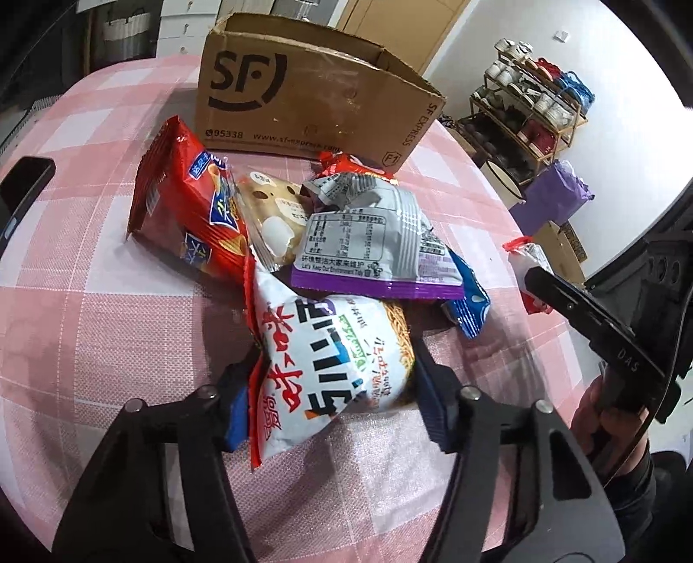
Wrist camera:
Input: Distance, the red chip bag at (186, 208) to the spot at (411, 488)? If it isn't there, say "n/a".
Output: 23.4 centimetres
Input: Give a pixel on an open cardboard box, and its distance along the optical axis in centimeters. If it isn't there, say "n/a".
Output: (312, 95), 20.8 centimetres
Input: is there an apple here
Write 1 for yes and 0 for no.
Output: 0
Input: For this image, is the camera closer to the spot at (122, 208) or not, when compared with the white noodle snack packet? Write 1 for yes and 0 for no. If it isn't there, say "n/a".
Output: 0
